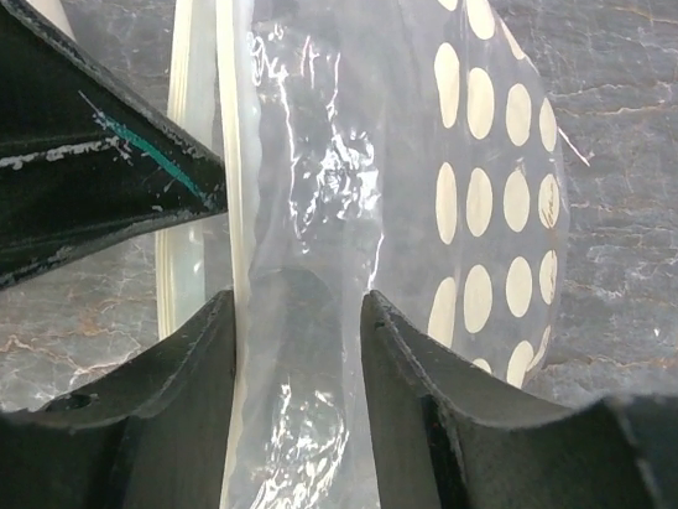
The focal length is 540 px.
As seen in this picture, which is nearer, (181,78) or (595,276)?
(181,78)

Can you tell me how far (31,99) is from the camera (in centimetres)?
9.8

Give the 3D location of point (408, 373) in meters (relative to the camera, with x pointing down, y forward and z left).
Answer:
(0.020, 0.090, -0.011)

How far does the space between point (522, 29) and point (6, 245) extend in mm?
423

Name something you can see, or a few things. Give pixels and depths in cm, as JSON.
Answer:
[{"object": "zipper", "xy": [230, 128], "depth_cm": 13.0}]

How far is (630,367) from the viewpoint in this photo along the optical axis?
353 mm

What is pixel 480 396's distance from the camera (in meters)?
0.079

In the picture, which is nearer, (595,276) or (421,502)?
(421,502)

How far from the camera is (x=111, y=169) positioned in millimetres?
115

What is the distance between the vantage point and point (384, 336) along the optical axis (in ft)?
0.360

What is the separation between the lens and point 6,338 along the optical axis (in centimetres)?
31.9

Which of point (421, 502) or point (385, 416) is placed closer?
point (421, 502)

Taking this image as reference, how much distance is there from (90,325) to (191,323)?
247mm

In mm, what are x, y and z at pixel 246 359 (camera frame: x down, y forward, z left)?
(28, 144, 25)

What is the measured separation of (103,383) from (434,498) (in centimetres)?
5.3

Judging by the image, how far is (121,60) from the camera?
1.257 feet

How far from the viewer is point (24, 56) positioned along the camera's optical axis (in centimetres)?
9.4

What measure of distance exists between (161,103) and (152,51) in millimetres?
47
